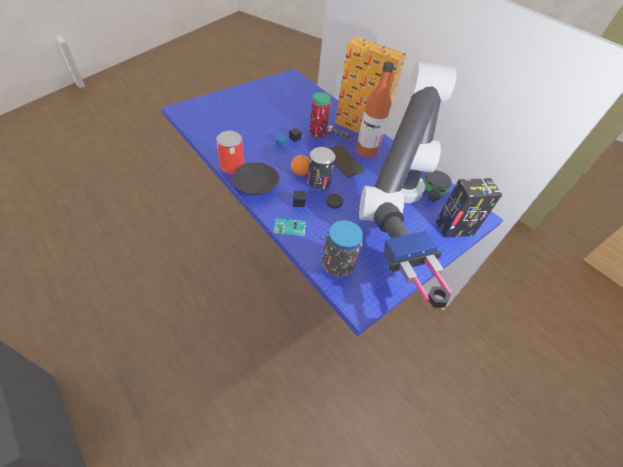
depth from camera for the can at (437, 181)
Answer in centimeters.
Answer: 110.3cm.
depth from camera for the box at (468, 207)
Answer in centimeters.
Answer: 91.1cm.
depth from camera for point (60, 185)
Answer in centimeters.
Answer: 201.4cm.
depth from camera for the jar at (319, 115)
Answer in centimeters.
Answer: 117.4cm.
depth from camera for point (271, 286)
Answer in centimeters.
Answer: 172.0cm.
